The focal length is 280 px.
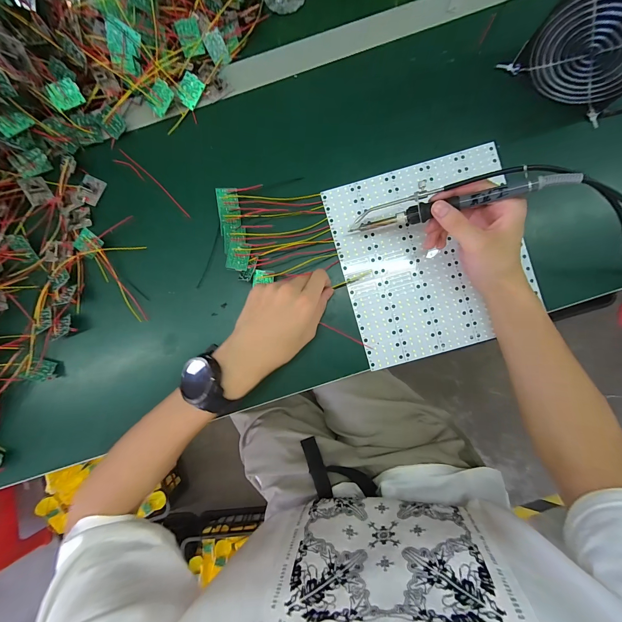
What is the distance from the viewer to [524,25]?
363mm

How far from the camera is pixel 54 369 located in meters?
0.367

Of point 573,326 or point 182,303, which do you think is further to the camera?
point 573,326

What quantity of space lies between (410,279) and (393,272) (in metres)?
0.024

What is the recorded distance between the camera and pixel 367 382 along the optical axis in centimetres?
50.5

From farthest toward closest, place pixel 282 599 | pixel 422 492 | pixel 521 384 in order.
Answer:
pixel 422 492 > pixel 521 384 > pixel 282 599

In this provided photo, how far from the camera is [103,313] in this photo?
1.219ft

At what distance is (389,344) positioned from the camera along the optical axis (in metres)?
0.359

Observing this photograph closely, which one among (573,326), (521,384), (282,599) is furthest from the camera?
(573,326)

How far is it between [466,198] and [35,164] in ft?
1.715

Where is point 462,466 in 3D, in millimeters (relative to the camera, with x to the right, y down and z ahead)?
(239, 246, 448)

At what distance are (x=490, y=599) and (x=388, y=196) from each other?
0.411m

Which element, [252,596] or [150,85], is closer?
[252,596]

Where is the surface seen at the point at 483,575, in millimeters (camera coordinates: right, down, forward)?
(155, 237, 255)

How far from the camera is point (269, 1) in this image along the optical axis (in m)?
0.386

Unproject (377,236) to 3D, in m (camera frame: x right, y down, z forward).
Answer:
(0.085, -0.095, 0.363)

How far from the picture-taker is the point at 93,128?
1.219 feet

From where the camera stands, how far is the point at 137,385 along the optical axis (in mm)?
370

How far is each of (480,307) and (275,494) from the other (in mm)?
430

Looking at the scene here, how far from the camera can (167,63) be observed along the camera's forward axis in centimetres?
36.5

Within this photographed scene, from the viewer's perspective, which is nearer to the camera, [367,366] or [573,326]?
[367,366]

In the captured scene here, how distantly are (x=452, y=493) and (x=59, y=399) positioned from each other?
0.559 meters

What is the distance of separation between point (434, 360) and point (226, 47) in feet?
3.702
